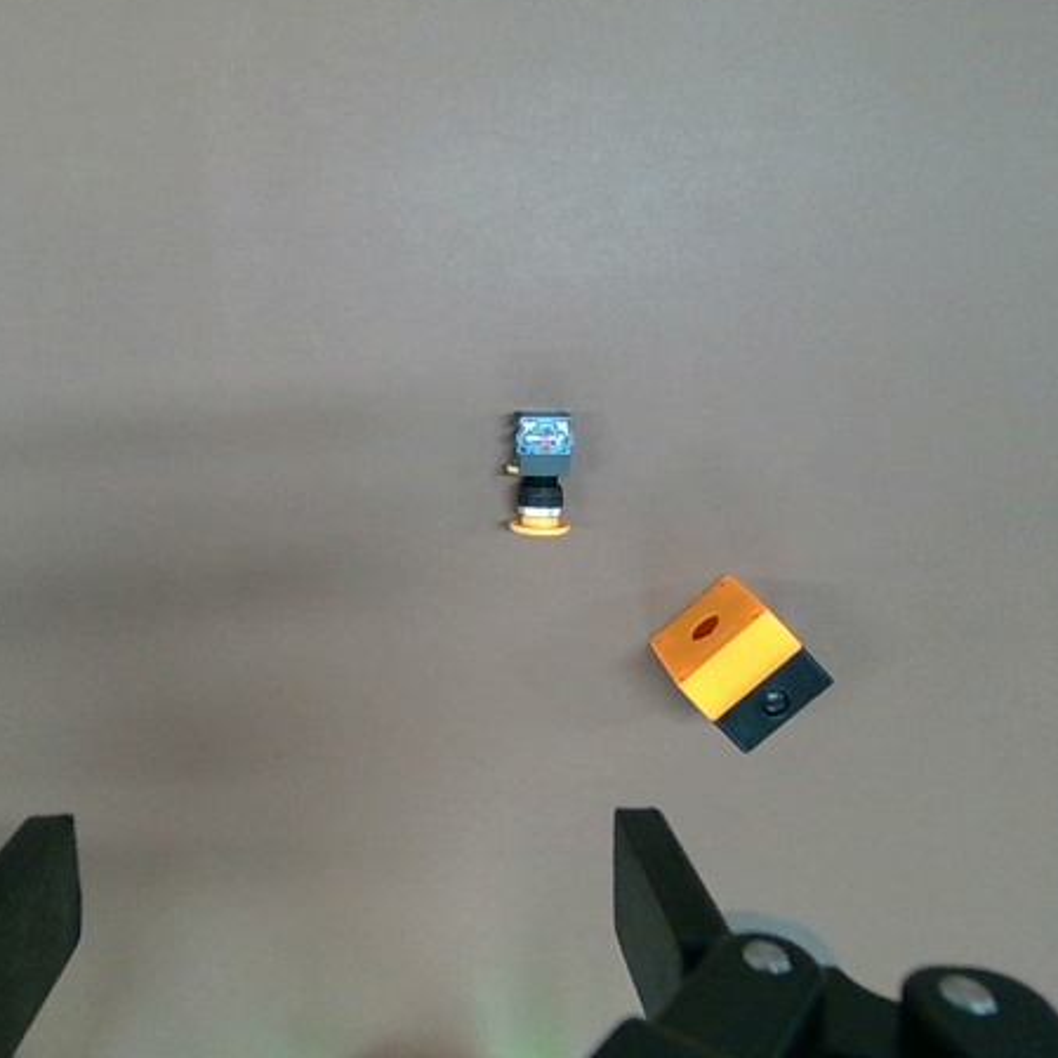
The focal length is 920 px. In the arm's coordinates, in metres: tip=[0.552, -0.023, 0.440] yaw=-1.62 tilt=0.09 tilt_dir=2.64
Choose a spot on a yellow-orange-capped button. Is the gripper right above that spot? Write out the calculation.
Yellow-orange-capped button: pixel (540, 477)
Where the gripper would land: (410, 453)
Error right in the picture: about 0.083 m
Error up in the picture: about -0.013 m
Picture right, in the arm's axes = (cos(yaw), sin(yaw)) = (cos(-1.62), sin(-1.62)) = (-0.049, -0.999)
Picture up, in the arm's axes = (-sin(yaw), cos(yaw)) = (0.999, -0.049)
Move = error right * picture right + error up * picture up = 0.083 * (-0.049, -0.999) + (-0.013) * (0.999, -0.049) = (-0.017, -0.082) m
New position = tip + move = (0.552, -0.023) + (-0.017, -0.082) = (0.535, -0.105) m
Distance to move = sqrt((-0.017)^2 + (-0.082)^2) = 0.084 m
Lined up (within 0.02 m)? 0.084 >= 0.02, so no
